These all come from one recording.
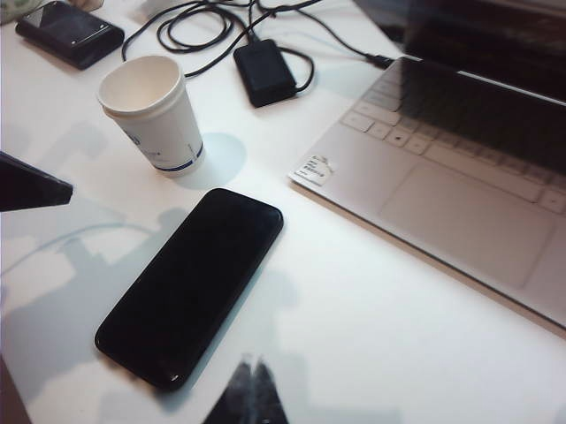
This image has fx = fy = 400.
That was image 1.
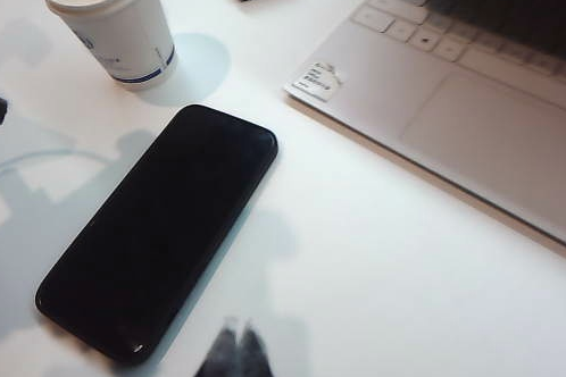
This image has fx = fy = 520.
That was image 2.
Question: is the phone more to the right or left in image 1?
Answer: Left.

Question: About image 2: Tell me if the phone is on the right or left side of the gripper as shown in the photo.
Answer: Left.

